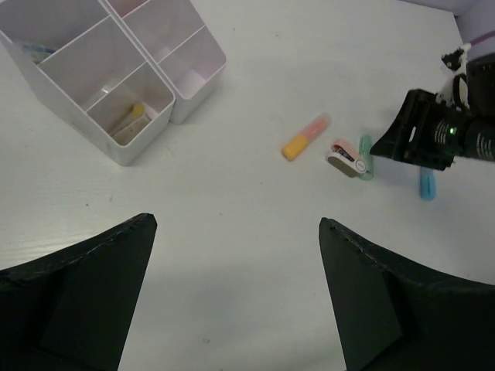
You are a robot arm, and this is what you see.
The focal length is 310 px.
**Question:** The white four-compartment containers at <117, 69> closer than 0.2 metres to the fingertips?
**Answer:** No.

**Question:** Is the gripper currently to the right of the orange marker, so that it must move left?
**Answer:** No.

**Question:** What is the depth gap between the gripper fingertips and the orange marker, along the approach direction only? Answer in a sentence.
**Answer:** The gripper's remaining advance to be level with the orange marker is 0.287 metres.

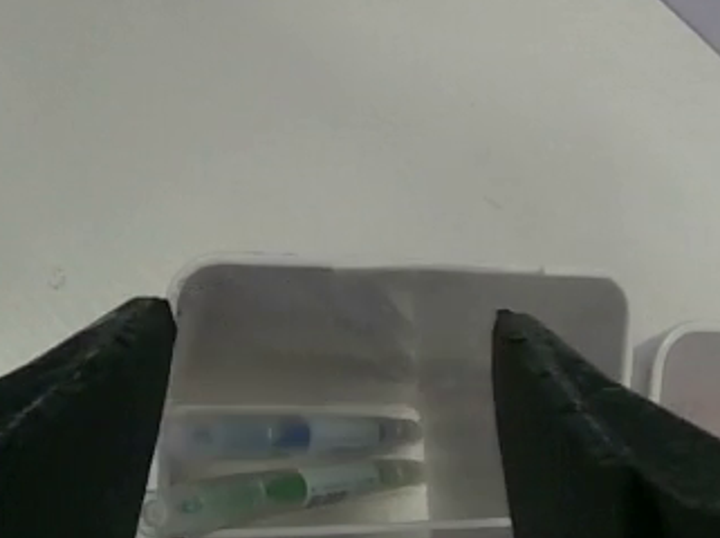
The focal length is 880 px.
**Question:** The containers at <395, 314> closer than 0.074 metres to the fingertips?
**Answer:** Yes.

